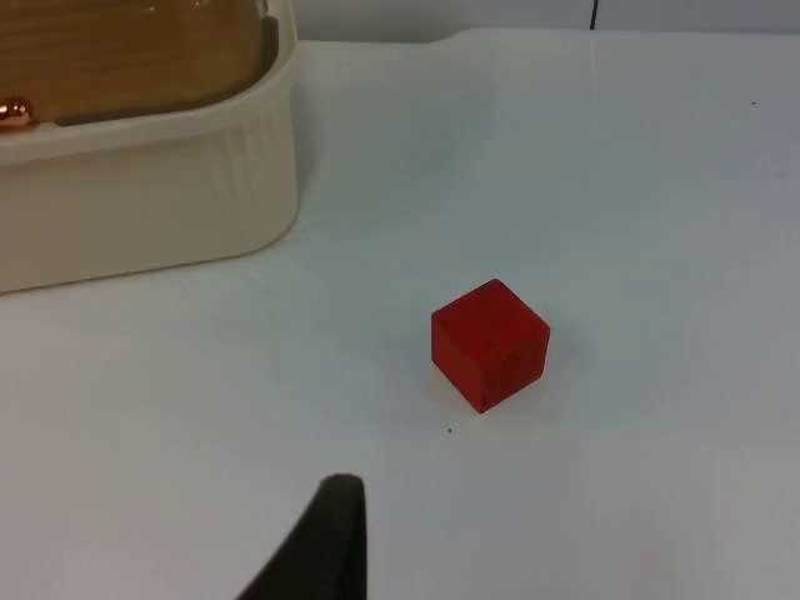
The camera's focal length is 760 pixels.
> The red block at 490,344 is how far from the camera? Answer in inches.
16.8 in.
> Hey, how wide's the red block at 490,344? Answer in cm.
6.9 cm.
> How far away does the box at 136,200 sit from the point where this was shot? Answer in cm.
47.6 cm.
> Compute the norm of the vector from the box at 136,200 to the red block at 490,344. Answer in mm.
237 mm.
